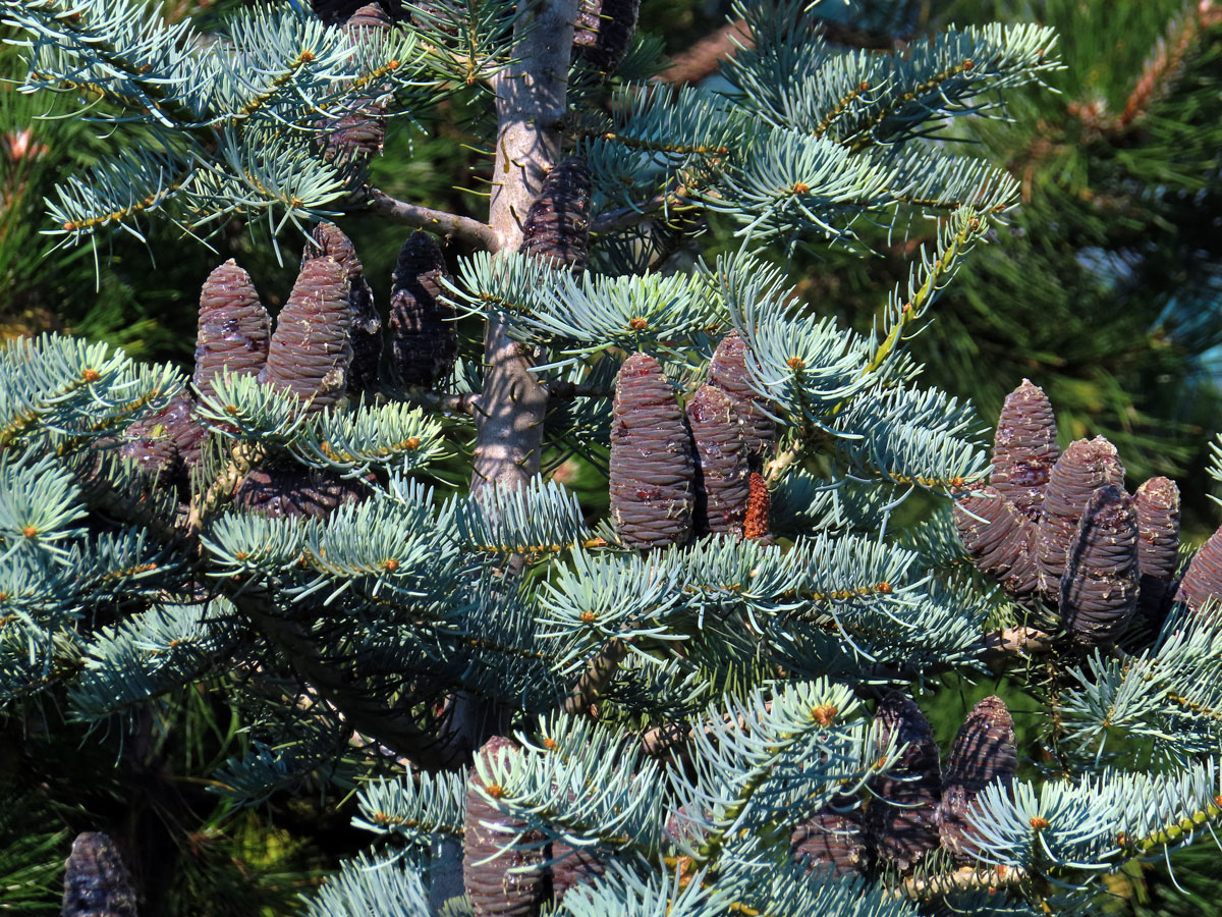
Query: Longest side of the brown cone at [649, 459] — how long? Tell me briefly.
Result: Around 0.098 m, longest side.
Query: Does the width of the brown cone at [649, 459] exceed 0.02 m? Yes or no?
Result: yes
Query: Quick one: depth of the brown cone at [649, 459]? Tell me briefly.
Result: Looks like 0.948 m.
